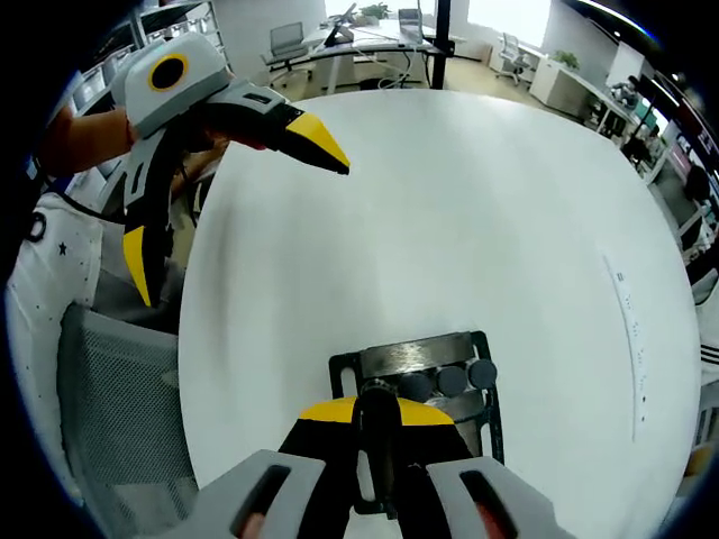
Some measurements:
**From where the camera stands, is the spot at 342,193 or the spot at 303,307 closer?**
The spot at 303,307 is closer to the camera.

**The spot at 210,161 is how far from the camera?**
Depth: 56.0 cm.

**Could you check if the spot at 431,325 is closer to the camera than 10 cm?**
No

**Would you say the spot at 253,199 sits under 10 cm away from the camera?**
No

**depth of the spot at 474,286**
Maybe 21.6 cm.

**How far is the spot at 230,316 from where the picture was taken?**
Estimated at 21.5 cm.

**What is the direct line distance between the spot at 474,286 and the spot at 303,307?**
Best guess: 16.4 cm.

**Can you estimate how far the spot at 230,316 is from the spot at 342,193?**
Approximately 18.5 cm.

